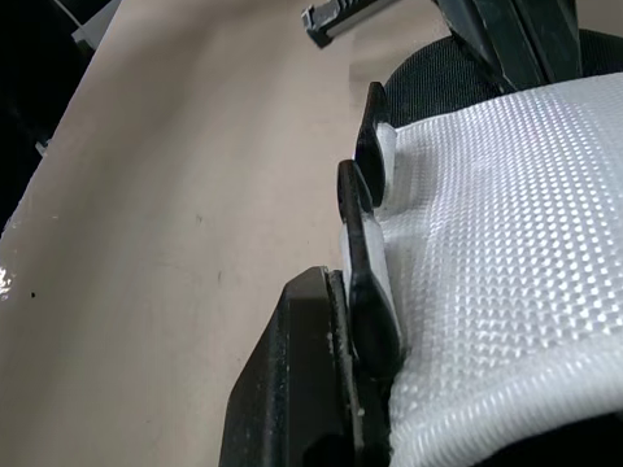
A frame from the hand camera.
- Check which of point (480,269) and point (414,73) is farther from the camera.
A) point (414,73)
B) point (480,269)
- A) point (414,73)
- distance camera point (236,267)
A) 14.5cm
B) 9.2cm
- A) 14.5cm
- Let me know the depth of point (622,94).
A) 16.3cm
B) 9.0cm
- B) 9.0cm
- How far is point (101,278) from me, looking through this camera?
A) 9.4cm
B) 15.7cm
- B) 15.7cm
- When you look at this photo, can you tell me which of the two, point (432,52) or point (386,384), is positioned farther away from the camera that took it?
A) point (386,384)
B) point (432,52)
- B) point (432,52)
